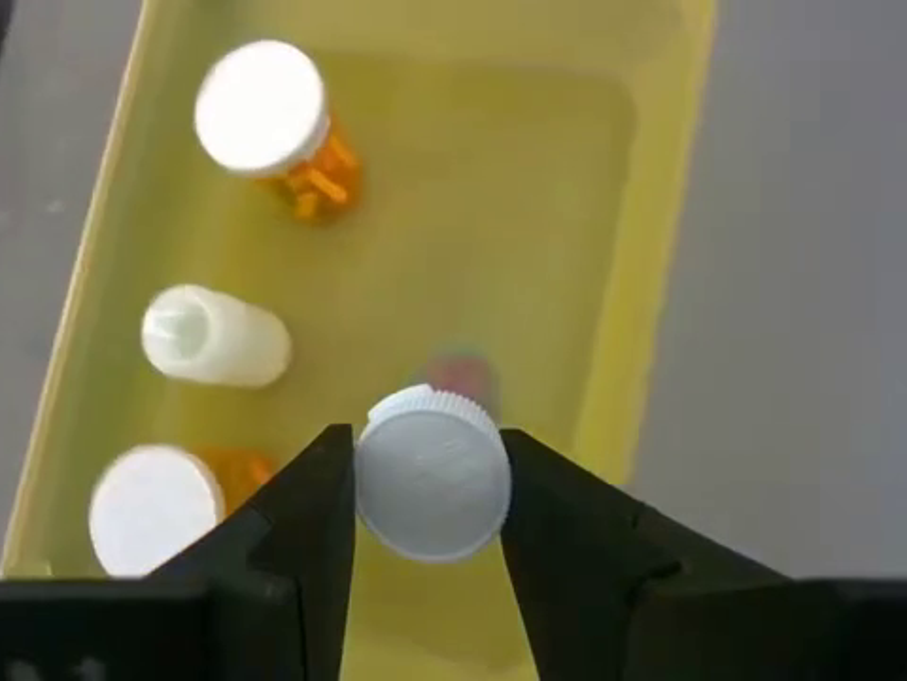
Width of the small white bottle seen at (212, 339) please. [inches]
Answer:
1.4 in wide.
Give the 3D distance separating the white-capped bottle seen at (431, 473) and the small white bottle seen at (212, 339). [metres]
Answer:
My estimate is 0.138 m.
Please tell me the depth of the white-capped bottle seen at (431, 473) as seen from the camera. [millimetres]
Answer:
I'd say 96 mm.
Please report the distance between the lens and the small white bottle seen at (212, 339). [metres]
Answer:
It's 0.215 m away.
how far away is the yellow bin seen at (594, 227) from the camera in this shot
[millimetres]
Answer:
246 mm.
